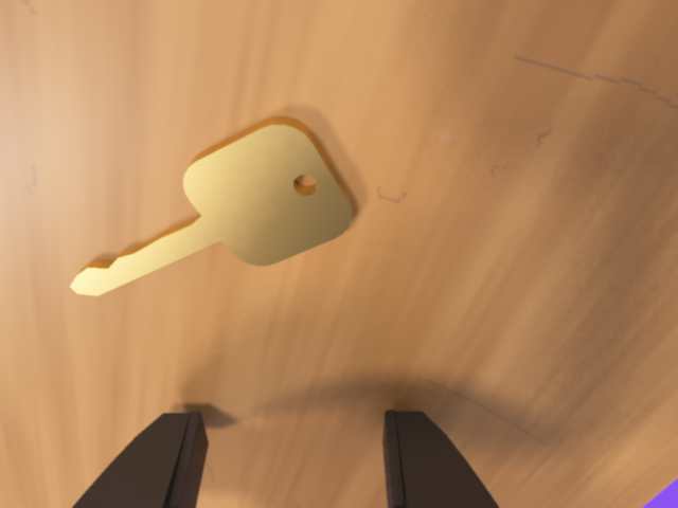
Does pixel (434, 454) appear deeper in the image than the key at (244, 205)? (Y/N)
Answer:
Y.
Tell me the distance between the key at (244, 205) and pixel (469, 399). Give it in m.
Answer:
0.071
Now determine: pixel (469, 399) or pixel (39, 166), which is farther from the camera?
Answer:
pixel (469, 399)
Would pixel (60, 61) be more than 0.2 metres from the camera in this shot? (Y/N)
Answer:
N.
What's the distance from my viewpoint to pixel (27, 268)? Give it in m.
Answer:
0.105
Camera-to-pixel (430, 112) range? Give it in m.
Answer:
0.085
